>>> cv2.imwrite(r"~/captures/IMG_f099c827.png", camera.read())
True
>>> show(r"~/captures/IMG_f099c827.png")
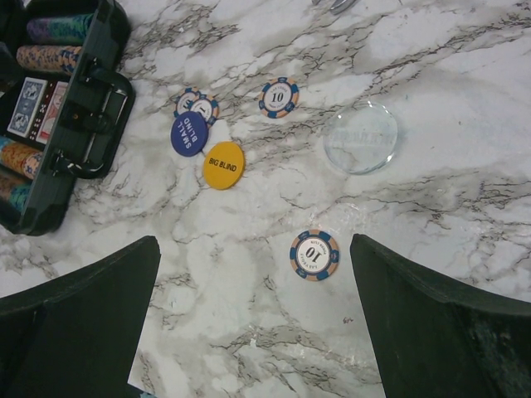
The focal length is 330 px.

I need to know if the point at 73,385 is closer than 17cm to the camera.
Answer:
Yep
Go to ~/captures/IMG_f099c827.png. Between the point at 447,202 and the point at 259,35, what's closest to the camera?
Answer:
The point at 447,202
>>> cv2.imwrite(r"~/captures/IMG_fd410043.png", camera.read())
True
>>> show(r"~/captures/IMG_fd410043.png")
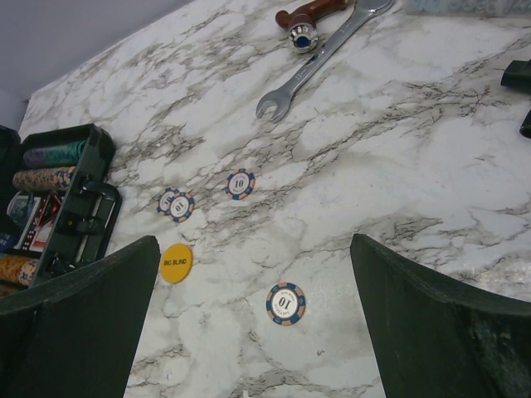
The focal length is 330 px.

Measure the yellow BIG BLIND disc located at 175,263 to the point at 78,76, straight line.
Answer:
56.9cm
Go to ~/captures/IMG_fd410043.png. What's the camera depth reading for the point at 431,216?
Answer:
28.3cm
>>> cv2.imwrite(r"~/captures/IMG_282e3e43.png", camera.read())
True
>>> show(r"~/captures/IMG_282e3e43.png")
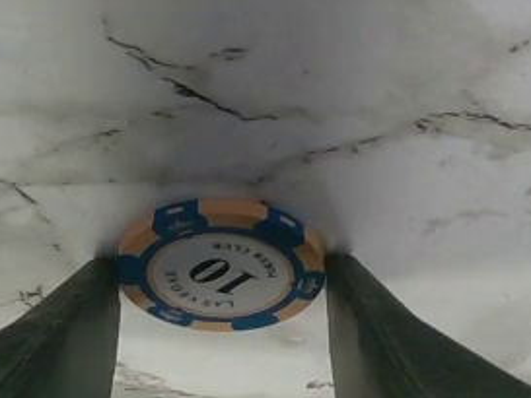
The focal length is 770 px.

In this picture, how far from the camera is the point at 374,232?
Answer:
14.1cm
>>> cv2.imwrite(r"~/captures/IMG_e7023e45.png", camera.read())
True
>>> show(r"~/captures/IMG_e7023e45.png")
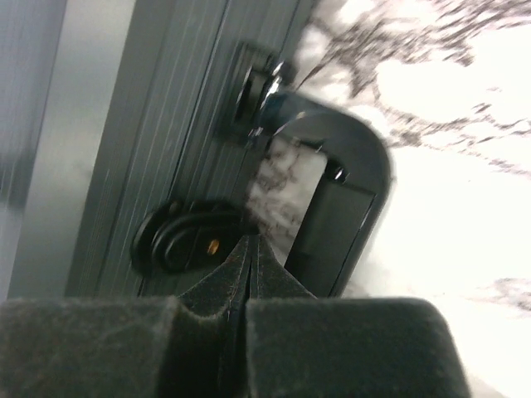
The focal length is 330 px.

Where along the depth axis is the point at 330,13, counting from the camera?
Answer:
14.7cm
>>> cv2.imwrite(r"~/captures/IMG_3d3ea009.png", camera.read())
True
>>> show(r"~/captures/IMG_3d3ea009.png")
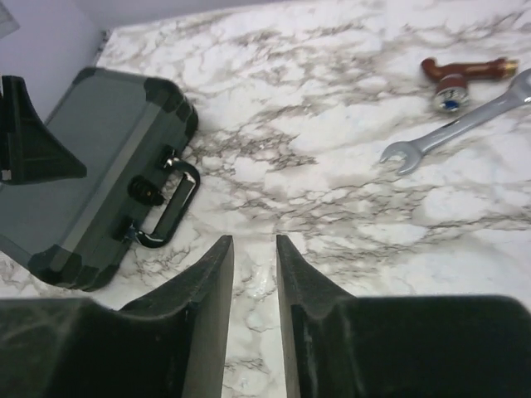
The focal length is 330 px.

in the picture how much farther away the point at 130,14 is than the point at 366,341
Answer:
70.2cm
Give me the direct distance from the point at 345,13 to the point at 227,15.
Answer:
24.0cm
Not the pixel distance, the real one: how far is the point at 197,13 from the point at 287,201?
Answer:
49.9cm
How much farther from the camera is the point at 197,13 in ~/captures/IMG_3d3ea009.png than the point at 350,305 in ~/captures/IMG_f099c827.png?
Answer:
44.6cm
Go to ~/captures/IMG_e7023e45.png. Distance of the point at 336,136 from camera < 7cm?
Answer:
Nope
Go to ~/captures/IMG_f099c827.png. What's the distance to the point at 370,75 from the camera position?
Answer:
26.4cm
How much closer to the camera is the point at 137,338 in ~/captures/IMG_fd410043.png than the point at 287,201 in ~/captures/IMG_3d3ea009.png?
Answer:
31.4cm
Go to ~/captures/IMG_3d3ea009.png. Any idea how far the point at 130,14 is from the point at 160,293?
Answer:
83.9cm
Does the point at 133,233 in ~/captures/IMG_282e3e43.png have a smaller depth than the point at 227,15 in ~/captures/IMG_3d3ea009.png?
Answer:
Yep
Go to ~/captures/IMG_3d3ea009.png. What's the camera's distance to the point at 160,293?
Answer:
8.4cm
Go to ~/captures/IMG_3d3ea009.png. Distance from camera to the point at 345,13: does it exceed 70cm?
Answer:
Nope
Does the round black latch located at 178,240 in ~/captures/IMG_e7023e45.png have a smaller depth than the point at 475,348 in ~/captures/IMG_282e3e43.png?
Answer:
Yep
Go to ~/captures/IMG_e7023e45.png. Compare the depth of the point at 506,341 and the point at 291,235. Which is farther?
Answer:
The point at 291,235
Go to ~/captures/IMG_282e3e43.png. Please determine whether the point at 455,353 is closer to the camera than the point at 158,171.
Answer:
Yep
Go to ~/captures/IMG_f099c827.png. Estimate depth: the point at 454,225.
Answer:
21.5cm
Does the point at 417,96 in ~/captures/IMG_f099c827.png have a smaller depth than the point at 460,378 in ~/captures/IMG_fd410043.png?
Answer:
Nope
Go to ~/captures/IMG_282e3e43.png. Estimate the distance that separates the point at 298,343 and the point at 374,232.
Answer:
4.2cm
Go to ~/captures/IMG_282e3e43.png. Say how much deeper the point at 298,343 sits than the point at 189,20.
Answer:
6.8cm
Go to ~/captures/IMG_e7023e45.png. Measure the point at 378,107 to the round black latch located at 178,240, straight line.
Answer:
9.7cm
